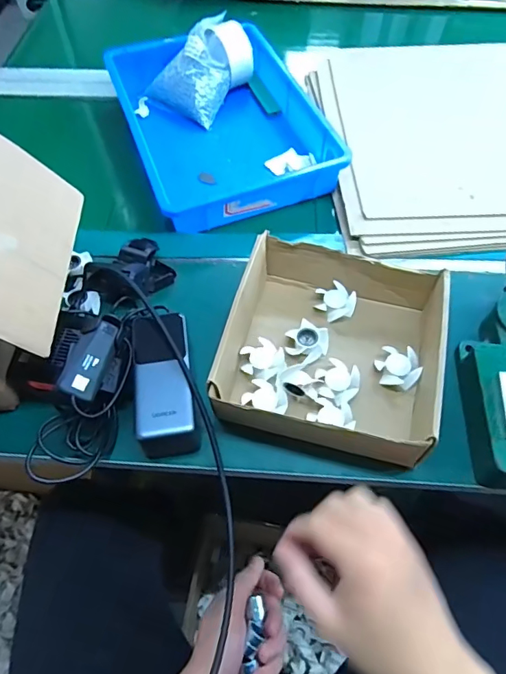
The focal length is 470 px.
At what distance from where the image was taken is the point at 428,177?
24.76 inches

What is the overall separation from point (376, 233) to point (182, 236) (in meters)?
0.239

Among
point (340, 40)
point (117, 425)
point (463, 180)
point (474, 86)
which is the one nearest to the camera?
point (117, 425)

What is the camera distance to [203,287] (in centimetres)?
55.4

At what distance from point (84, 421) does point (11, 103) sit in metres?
1.036

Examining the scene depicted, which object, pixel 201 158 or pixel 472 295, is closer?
pixel 472 295

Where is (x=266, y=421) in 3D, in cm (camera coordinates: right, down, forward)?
(1.3, 8.2, 45.7)

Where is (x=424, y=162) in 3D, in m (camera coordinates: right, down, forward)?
(0.242, -0.247, 0.665)

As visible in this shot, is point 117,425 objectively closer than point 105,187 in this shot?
Yes

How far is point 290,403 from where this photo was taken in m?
0.462

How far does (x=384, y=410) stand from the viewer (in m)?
0.457

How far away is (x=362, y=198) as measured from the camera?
596 millimetres

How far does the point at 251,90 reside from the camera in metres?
0.734

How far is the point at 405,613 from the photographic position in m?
0.295

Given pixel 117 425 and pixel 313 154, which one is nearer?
pixel 117 425

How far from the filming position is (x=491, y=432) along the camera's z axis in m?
0.408

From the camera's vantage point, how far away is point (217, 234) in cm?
60.2

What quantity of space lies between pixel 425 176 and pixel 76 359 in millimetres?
504

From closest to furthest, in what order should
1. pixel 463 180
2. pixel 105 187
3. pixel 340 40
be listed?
pixel 463 180
pixel 340 40
pixel 105 187

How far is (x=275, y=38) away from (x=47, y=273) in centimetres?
81.5

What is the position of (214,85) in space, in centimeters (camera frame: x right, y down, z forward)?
(-5.6, -36.9, 68.6)

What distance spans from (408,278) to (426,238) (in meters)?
0.100

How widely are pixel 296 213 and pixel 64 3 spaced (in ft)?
2.590
